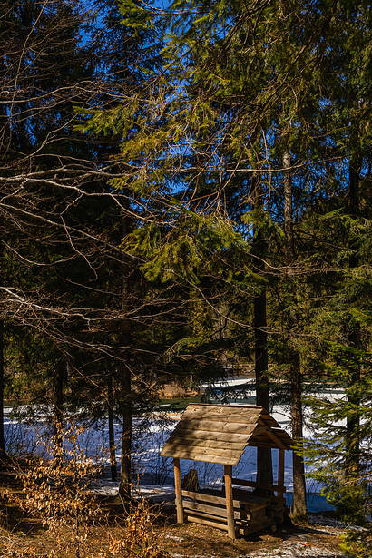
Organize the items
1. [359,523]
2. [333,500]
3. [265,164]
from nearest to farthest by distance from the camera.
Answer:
[333,500], [265,164], [359,523]

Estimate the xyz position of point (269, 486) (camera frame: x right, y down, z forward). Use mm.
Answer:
(1877, 4700, 10277)

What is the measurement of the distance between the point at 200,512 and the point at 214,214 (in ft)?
23.7

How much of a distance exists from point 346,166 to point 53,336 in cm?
832

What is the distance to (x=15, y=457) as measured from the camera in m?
8.42

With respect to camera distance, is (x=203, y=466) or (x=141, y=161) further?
(x=203, y=466)

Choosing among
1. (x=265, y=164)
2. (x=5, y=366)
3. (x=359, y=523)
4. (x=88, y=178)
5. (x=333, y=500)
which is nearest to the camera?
(x=333, y=500)

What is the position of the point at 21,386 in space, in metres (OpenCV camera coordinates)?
(-4.59, 3.01, 12.67)

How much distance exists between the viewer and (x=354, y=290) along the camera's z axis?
31.1 feet

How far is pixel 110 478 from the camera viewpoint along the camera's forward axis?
49.8 feet

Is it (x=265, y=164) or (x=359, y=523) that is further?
(x=359, y=523)

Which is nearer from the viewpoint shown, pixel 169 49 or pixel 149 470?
pixel 169 49

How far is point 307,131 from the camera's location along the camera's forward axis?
552 cm

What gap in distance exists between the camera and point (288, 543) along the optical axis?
8691 millimetres

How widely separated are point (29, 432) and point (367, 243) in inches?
508

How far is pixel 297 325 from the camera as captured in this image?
1001cm

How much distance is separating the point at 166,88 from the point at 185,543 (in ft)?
25.0

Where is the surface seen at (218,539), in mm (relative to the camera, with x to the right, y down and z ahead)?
(622, 5024, 8736)

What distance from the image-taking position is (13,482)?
9.96 m

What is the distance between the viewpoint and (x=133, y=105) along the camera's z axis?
21.9 ft

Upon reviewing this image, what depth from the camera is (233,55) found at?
5287 millimetres

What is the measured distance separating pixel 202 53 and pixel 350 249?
20.5 ft

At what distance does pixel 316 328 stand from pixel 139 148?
5.54 m
